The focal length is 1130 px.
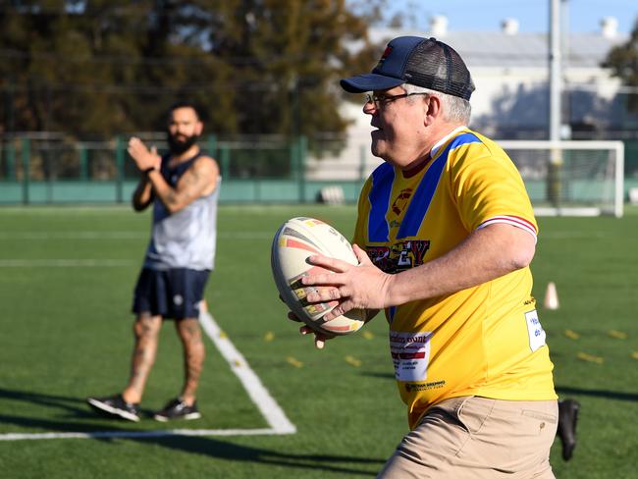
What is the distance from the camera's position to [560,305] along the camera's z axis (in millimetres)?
14141

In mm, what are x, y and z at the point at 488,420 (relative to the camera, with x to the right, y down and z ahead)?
(545, 583, 3645)

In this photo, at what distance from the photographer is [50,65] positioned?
174 feet

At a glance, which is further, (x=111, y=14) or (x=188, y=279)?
(x=111, y=14)

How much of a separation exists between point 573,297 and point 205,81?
1618 inches

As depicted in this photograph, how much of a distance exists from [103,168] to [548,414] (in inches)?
1660

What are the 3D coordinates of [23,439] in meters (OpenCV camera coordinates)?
(-1.96, 1.32, 7.48)

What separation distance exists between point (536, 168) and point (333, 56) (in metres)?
25.3

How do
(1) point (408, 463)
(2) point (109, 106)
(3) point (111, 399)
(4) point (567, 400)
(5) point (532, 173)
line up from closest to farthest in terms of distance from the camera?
(1) point (408, 463) < (4) point (567, 400) < (3) point (111, 399) < (5) point (532, 173) < (2) point (109, 106)

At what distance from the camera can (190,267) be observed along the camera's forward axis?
8.19 metres

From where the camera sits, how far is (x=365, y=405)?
8.41 metres

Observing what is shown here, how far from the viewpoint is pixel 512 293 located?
3709 millimetres

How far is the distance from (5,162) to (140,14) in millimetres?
15128

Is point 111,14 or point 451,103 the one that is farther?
point 111,14

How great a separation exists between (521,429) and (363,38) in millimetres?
55182

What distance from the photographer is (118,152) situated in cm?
4422

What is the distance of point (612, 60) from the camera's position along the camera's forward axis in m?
63.1

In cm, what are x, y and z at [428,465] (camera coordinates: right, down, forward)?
(35, 72, 361)

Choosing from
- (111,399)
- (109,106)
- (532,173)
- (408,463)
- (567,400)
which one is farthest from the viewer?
(109,106)

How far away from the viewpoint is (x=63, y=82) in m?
52.5

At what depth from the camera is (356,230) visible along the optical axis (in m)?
4.18

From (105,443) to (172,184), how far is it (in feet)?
6.38

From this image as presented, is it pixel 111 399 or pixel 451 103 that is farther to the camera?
pixel 111 399
